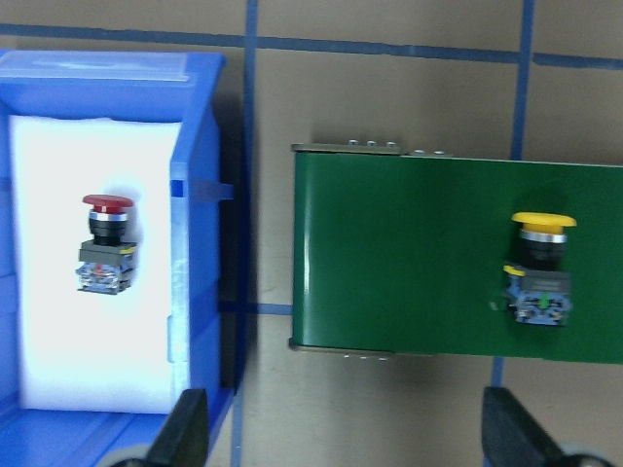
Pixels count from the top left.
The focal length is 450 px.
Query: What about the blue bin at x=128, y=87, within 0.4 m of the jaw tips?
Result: Yes.
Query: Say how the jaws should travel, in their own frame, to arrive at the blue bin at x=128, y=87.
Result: Shift 153 mm left, 148 mm up and 196 mm forward.
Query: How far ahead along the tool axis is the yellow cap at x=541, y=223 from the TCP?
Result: 179 mm more.
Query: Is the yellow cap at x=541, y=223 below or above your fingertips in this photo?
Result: The yellow cap at x=541, y=223 appears above the fingertips in the photo.
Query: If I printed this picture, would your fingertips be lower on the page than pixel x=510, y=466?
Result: No.
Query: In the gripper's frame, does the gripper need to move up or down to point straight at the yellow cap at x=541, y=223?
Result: Go up.
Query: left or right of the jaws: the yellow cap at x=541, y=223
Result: The answer is right.
